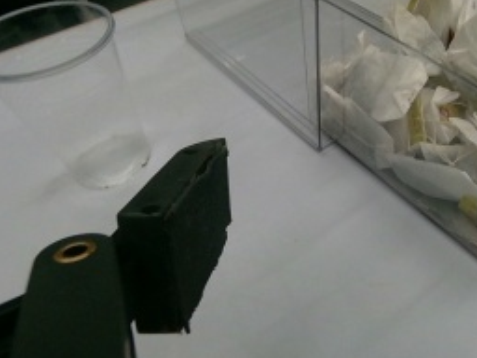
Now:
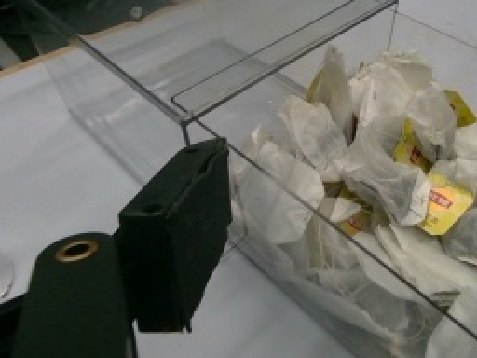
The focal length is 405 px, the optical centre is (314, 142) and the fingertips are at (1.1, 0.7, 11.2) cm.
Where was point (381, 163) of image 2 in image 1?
out of view
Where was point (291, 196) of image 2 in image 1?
[396, 82]
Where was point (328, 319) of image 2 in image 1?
[421, 200]
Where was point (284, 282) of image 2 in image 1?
[381, 170]
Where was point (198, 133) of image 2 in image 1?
[328, 10]
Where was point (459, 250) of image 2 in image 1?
out of view
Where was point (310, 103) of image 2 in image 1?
[411, 13]
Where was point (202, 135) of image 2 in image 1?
[331, 11]
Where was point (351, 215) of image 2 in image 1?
[450, 100]
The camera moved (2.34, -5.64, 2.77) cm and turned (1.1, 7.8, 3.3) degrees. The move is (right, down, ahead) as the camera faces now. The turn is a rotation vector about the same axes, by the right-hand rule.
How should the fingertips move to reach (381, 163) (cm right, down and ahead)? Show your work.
Same point in image 1: out of view, so can't triangulate
Depth: about 19.3 cm
Right of the camera = (x - centre x) * depth / focal length = (381 - 314) * 19.3 / 405 = 3.2 cm
Down from the camera = (y - centre y) * depth / focal length = (163 - 142) * 19.3 / 405 = 1.0 cm
From the fingertips = (right, down, depth) - fingertips = (3.2, 1.0, 19.3) - (1.1, 0.7, 11.2) = (2.1, 0.3, 8.1) cm
Between the fingers? no
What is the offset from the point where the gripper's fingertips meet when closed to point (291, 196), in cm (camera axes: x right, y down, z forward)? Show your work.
Same point in image 1: (396, 82)
Lens distortion: small
Without the rotation = (396, 82) rotated by (-1.1, -7.8, -3.3) degrees = (336, 88)
Disparity in y = 88 - 196 = -108 px
Pixels from centre = 88 - 142 = -54 px
Depth = (focal length * move down - pixels from centre * move ahead) / disparity = (405 * (-5.64) - (-54) * 2.77) / (-108) = (-2284.2 - (-149.58)) / (-108) = -2134.62 / (-108) = 19.8 cm
Right of the camera = (x - centre x) * depth / focal length = (291 - 314) * 19.8 / 405 = -1.1 cm
Down from the camera = (y - centre y) * depth / focal length = (196 - 142) * 19.8 / 405 = 2.6 cm
From the fingertips = (right, down, depth) - fingertips = (-1.1, 2.6, 19.8) - (1.1, 0.7, 11.2) = (-2.2, 1.9, 8.6) cm
Between the fingers? no
